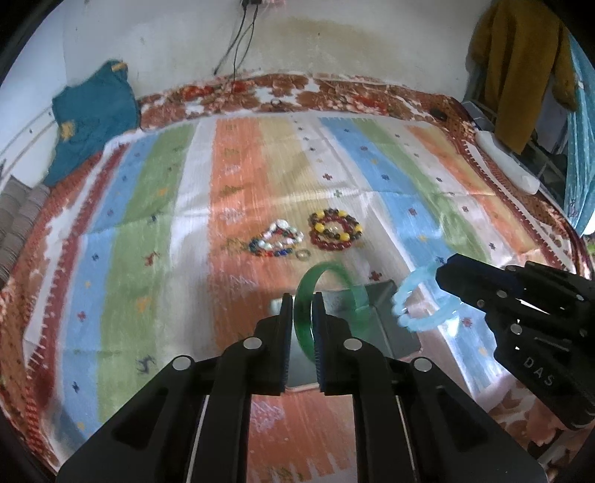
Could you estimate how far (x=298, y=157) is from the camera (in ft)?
1.595

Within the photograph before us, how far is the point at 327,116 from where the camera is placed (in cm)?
66.7

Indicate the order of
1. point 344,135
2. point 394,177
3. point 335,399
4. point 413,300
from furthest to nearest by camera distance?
point 344,135 → point 394,177 → point 413,300 → point 335,399

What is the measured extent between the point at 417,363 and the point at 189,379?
0.076 metres

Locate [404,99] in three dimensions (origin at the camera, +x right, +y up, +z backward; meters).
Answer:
(0.467, 0.663, -0.811)

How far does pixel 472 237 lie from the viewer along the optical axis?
394mm

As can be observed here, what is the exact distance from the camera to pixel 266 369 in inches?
2.73

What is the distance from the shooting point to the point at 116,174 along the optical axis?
0.421 m

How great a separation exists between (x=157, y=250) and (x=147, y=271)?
39 mm

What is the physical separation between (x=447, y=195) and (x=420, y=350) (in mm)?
403

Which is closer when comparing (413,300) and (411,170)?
(413,300)

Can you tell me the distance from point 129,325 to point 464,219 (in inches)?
25.89

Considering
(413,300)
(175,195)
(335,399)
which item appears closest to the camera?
(335,399)

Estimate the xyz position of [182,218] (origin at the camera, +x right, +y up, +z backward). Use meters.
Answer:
(-0.203, 0.045, -0.349)

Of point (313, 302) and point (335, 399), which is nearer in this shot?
point (313, 302)

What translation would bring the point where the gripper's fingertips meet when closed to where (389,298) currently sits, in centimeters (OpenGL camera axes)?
(10.2, -2.7, -11.5)

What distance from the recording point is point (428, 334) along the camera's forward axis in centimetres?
25.4

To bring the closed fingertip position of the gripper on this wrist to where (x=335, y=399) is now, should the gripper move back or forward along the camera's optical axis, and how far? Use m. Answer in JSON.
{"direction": "forward", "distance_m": 0.079}

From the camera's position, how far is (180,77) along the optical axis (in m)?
0.681

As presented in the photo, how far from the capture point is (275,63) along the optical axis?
74.1cm

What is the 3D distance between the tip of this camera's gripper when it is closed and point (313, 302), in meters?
0.020

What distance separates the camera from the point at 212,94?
2.268ft

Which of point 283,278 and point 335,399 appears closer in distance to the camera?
point 335,399

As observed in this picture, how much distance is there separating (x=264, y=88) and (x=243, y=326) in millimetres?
858

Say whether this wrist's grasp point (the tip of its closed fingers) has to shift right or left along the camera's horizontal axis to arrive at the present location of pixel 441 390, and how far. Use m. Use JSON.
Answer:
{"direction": "right", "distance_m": 0.045}

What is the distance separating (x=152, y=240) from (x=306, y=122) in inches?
20.91

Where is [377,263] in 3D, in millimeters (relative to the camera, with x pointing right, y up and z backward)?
(115, -28, -333)
